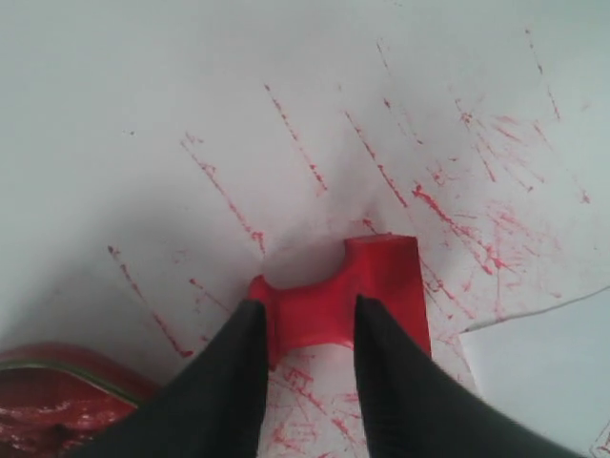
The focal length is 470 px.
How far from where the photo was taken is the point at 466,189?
17.8cm

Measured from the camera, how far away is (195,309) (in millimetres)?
144

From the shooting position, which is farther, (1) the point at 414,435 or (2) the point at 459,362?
(2) the point at 459,362

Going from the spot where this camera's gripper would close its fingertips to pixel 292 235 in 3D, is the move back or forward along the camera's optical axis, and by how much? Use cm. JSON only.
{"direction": "forward", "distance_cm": 3.6}

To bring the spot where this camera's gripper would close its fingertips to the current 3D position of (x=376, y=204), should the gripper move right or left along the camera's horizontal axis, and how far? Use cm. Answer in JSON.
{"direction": "right", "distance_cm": 2.4}

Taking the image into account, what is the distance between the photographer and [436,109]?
0.174 metres

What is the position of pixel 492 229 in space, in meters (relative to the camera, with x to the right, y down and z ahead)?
(0.073, 0.008, 0.182)

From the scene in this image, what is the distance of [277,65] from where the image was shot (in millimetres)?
155

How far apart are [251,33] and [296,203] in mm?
57

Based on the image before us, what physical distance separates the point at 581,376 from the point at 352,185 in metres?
0.128

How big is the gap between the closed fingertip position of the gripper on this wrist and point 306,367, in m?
0.042

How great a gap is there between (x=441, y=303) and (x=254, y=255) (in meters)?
0.073

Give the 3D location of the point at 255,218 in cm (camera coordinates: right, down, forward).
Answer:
(-1.5, 0.4, 15.1)

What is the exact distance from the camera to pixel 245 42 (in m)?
0.152

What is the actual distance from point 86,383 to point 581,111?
20.7 cm

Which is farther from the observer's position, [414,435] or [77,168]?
[77,168]

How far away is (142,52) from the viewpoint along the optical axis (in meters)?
0.142

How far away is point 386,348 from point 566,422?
0.483ft

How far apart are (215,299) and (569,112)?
16.1cm

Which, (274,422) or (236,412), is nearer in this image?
(236,412)

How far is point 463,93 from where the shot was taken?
179 millimetres

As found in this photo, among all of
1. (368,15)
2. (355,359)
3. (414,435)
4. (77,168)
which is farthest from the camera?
(368,15)

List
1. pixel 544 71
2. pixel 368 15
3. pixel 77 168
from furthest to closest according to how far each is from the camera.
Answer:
pixel 544 71 > pixel 368 15 > pixel 77 168

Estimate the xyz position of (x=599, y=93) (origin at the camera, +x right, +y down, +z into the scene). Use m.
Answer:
(0.126, -0.048, 0.202)

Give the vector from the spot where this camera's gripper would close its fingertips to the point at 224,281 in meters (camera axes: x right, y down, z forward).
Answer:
(-0.027, -0.008, 0.028)

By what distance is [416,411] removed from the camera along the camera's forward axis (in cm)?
7.0

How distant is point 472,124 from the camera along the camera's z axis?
180 mm
